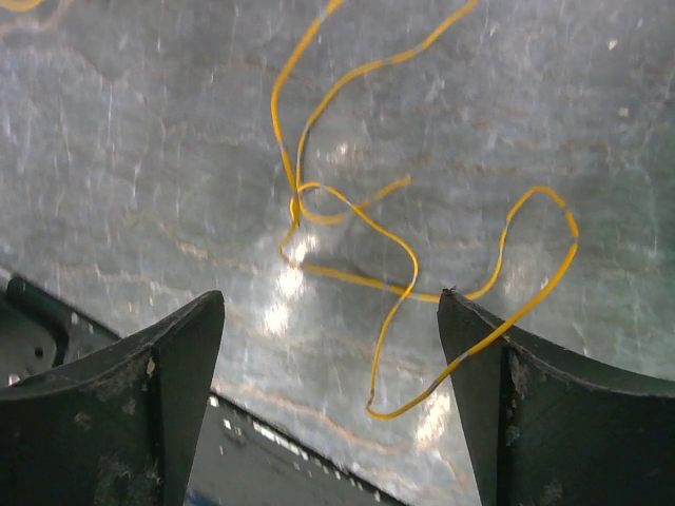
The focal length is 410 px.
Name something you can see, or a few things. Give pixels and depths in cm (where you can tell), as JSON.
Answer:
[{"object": "yellow cable", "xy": [299, 205]}, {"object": "table", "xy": [128, 128], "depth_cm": 21.0}]

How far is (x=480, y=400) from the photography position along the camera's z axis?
4.38 inches

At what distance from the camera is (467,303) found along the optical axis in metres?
0.133

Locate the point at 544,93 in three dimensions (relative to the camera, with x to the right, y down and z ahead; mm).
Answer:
(84, -64, 163)

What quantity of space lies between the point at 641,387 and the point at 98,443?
0.303 feet

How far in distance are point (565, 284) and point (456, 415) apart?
0.076 meters

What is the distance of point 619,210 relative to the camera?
0.162 metres

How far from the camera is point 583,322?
170 mm

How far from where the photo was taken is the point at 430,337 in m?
0.186

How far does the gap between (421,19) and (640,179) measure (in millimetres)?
109

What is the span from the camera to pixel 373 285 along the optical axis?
18.9 centimetres

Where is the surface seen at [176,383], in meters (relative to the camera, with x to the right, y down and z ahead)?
(-0.041, 0.034, 0.107)

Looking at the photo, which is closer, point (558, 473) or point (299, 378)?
point (558, 473)

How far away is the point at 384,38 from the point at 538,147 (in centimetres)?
7.9

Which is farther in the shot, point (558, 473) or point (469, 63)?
point (469, 63)

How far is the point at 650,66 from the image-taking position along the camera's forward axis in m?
0.154

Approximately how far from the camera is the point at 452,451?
0.190 metres

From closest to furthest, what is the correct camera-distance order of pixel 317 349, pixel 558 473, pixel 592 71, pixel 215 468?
pixel 558 473
pixel 592 71
pixel 317 349
pixel 215 468
